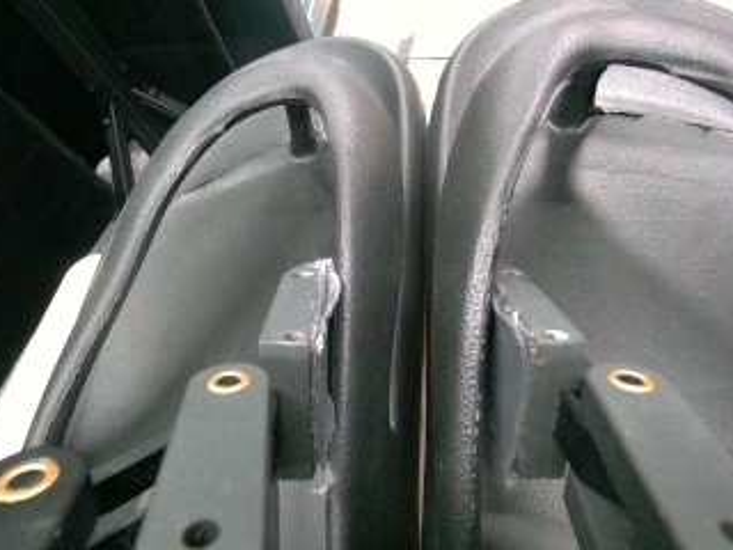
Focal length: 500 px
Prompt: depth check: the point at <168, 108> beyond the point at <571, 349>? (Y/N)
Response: Y

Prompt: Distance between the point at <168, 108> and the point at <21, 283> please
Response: Around 18.2 inches.

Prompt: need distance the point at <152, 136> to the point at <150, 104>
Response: Best guess: 2.7 inches.

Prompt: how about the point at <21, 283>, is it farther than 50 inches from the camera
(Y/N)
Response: N

